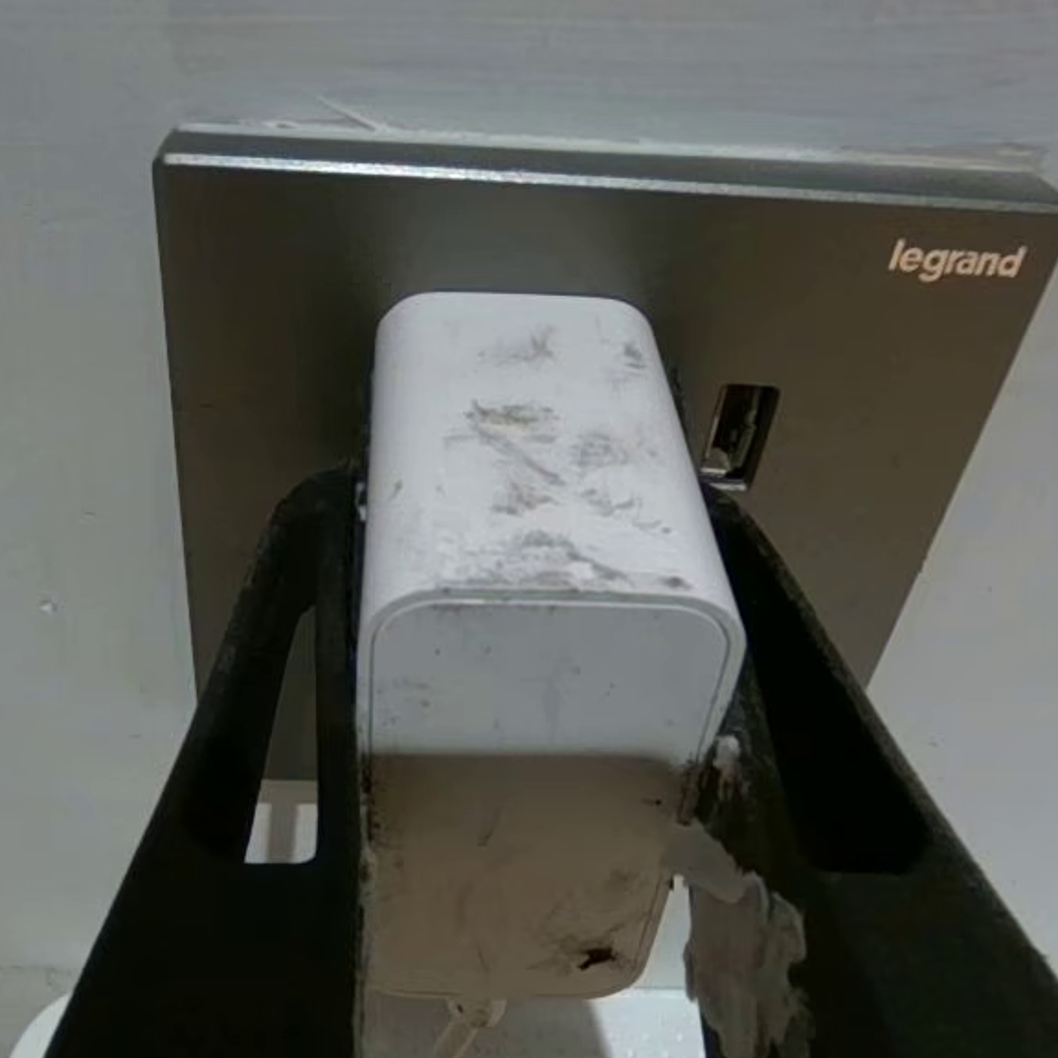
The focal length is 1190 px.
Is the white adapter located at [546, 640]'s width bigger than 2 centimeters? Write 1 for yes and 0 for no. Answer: 1
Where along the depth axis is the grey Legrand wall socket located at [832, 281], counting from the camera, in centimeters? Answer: 11 centimeters.
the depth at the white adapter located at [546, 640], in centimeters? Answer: 9 centimeters.
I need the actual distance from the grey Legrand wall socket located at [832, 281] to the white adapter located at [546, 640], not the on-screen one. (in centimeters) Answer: 5 centimeters.
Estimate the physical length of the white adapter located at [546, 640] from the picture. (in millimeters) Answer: 70 millimeters.
